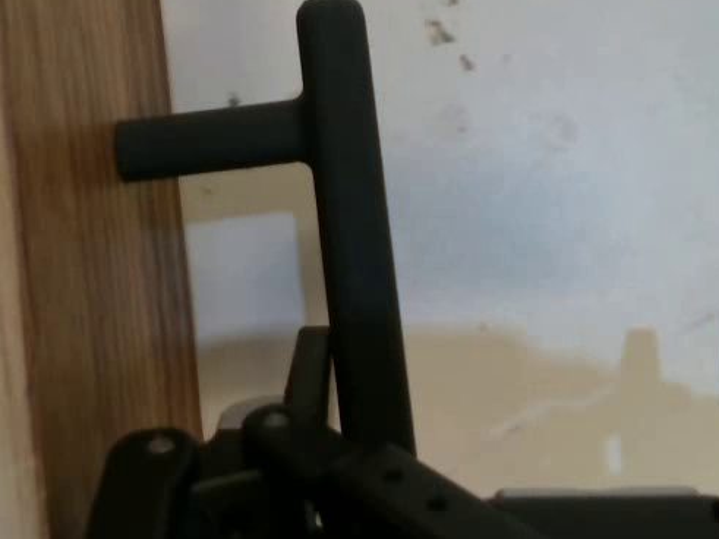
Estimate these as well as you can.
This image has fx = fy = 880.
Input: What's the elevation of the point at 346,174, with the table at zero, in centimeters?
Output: The point at 346,174 is 7.9 centimeters above the table.
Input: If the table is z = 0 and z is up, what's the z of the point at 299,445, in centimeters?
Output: The point at 299,445 is 12.6 centimeters above the table.
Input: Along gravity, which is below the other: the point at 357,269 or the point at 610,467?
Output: Of the point at 357,269 and the point at 610,467, the point at 610,467 is lower.
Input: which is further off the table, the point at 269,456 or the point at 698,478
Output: Of the point at 269,456 and the point at 698,478, the point at 269,456 is higher.
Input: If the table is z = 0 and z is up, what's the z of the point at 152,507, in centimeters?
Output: Measured up from the table, the point at 152,507 is at 14.3 centimeters.
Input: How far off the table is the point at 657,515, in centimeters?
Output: Measured up from the table, the point at 657,515 is at 13.7 centimeters.
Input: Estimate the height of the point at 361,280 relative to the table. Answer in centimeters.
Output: Relative to the table, the height of the point at 361,280 is 7.8 centimeters.
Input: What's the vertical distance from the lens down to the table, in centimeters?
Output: The camera is 25.0 centimeters above the table.
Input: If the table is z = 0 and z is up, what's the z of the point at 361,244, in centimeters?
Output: Measured up from the table, the point at 361,244 is at 7.8 centimeters.
